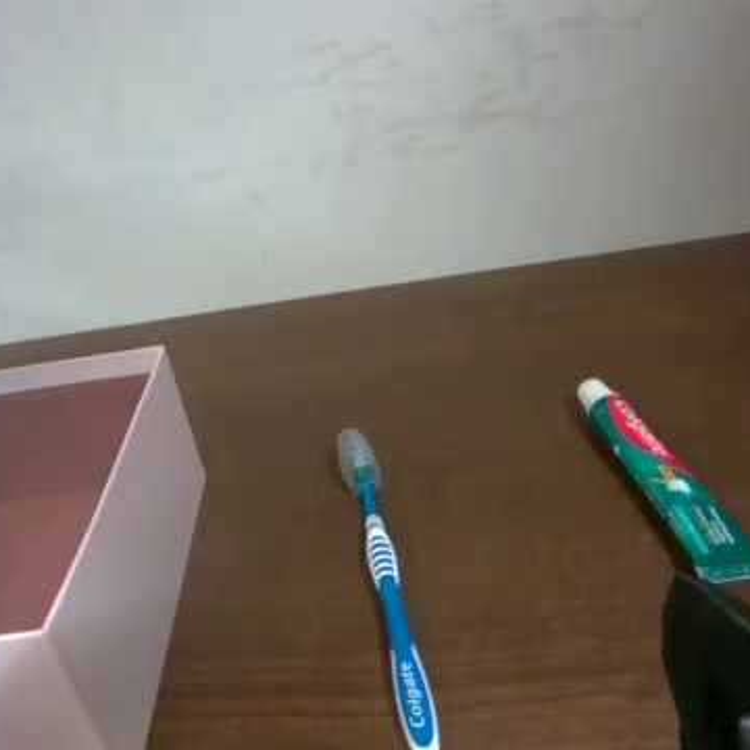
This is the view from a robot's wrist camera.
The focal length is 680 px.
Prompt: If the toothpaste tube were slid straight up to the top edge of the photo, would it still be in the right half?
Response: yes

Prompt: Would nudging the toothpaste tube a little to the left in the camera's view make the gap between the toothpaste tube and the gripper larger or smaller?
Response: smaller

